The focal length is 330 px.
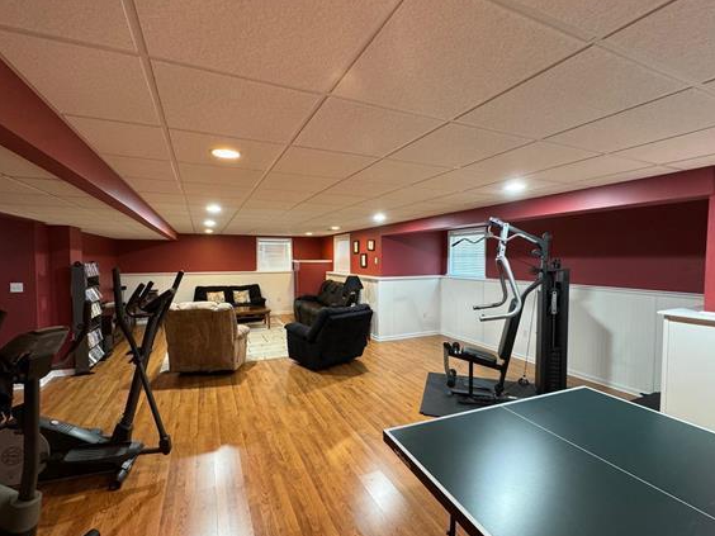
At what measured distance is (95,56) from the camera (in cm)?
98

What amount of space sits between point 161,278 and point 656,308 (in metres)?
8.70

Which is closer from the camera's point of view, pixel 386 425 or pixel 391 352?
pixel 386 425

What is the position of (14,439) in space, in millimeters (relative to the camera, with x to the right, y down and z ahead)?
(-1803, 899, 1633)

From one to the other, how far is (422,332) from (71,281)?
5.54m

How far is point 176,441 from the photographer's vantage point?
2.64 m

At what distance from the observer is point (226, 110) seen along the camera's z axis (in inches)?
54.6

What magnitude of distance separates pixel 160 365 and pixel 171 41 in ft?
15.4

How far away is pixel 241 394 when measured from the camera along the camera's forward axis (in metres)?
3.60

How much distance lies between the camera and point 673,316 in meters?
2.56

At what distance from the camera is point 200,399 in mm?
3455

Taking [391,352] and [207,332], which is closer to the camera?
[207,332]

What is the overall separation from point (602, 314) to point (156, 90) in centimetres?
475

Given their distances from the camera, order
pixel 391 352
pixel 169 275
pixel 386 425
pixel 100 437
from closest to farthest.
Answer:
1. pixel 100 437
2. pixel 386 425
3. pixel 391 352
4. pixel 169 275

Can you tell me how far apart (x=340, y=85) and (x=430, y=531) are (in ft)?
7.40

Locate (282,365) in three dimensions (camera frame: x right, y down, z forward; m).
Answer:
(-1.08, 1.39, 4.61)

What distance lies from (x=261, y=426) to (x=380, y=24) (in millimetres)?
3054

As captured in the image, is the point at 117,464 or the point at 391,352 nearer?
the point at 117,464

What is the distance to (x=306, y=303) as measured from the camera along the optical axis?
7446 millimetres

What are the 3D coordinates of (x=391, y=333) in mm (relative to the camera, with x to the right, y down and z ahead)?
(605, 1227, 6138)

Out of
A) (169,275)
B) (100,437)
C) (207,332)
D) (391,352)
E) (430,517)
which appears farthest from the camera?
(169,275)

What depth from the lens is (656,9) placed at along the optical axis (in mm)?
880

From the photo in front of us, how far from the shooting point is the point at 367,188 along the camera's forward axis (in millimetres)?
2978
